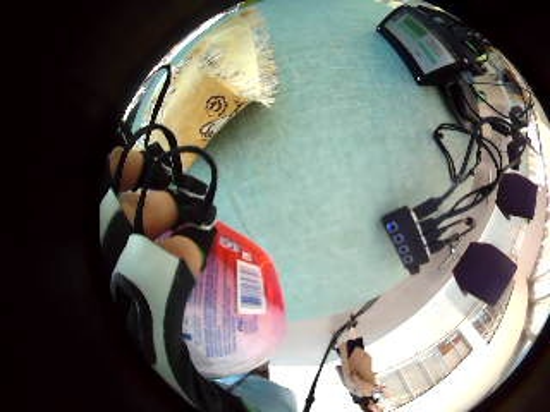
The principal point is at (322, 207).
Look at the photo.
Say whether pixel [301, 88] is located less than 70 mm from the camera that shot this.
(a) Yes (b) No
b

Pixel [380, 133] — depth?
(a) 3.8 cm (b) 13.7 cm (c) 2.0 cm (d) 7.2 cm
b

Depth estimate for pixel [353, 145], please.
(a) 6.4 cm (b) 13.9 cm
b

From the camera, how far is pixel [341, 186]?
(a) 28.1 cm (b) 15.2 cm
b

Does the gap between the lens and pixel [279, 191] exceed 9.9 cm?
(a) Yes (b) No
a

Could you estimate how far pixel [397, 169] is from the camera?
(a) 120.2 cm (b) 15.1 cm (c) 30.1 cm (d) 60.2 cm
b

